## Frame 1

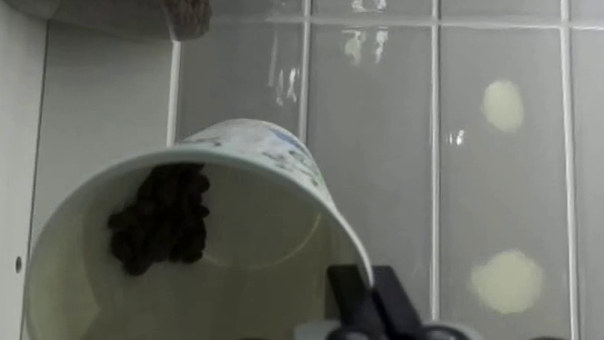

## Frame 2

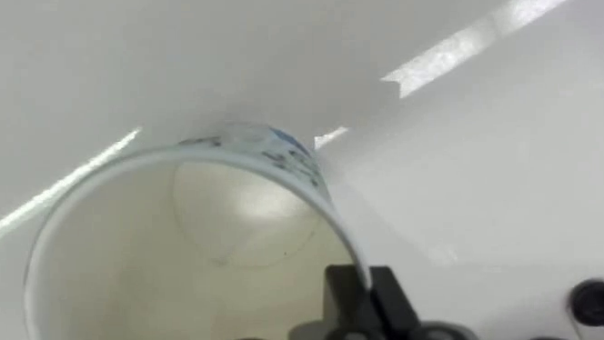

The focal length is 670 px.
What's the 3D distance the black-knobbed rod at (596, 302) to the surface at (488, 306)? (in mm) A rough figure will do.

48

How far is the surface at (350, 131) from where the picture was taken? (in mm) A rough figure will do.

292

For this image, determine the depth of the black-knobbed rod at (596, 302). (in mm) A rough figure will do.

315

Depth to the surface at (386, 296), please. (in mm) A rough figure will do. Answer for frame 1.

149

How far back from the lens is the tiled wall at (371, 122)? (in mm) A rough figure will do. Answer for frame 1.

525

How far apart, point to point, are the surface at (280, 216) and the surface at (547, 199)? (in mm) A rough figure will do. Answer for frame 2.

118

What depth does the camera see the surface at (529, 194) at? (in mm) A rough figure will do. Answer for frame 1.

519

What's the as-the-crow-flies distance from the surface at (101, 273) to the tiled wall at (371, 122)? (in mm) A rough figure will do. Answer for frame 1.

359

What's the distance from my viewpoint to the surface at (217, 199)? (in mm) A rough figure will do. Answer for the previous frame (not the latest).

220

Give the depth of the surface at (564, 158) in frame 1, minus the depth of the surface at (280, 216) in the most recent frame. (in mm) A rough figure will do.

242

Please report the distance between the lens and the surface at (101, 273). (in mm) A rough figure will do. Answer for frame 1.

190

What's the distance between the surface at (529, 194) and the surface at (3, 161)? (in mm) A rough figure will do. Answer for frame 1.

377

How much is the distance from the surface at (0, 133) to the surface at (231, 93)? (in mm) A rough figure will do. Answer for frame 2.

105

